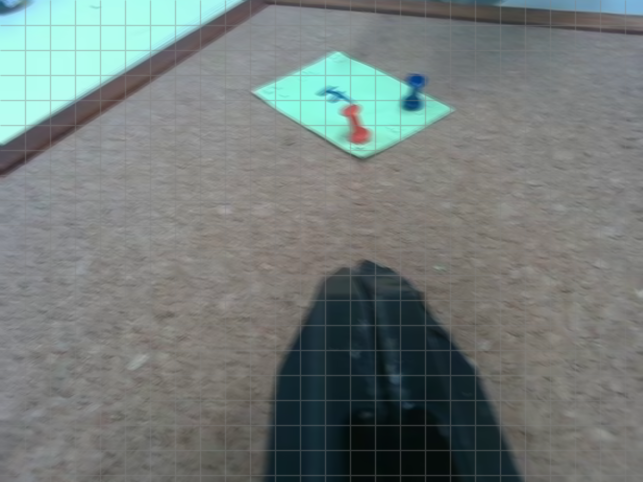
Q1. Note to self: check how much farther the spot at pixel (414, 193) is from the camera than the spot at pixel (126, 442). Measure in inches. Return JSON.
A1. {"value_in": 1.8}

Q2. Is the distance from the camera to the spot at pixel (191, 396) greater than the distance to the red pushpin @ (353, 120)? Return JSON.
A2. {"value": false}

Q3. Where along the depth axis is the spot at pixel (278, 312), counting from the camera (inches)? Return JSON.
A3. {"value_in": 4.1}

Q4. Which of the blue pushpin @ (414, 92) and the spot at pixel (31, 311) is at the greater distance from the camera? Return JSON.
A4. {"value": "blue pushpin @ (414, 92)"}

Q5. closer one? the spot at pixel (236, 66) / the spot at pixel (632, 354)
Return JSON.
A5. {"value": "spot at pixel (632, 354)"}

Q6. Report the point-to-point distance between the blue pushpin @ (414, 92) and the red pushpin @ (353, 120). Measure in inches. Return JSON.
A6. {"value_in": 1.3}

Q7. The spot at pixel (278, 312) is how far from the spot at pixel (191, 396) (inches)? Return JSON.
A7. {"value_in": 1.1}

